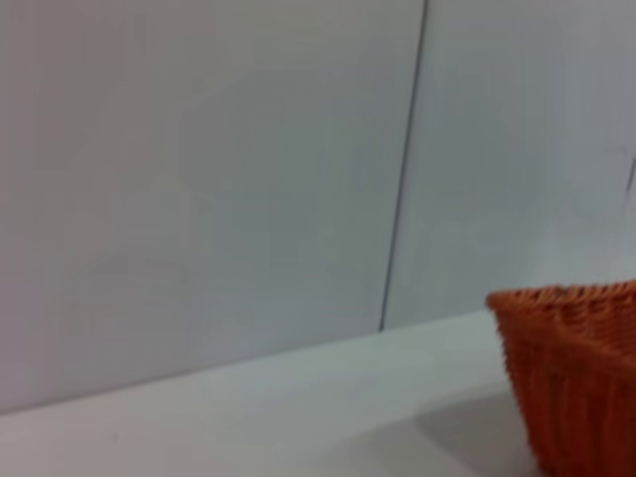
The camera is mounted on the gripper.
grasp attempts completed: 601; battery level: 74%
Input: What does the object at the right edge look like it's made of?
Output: It looks like woven wicker or a similar woven material.
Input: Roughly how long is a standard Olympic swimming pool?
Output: 50 metres
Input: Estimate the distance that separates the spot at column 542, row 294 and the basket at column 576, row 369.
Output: 8.0 centimetres or so.
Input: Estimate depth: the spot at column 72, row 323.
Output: Looks like 38.3 centimetres.
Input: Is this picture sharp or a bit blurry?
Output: It's a bit blurry, with soft edges and little fine detail.
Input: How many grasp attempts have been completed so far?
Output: 601 grasp attempts have been completed.
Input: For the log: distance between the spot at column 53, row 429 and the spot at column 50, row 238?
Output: It comes to 11.5 centimetres.
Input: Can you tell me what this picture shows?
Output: An orange-red woven basket sits partly in view on a white surface, with pale panels behind it.
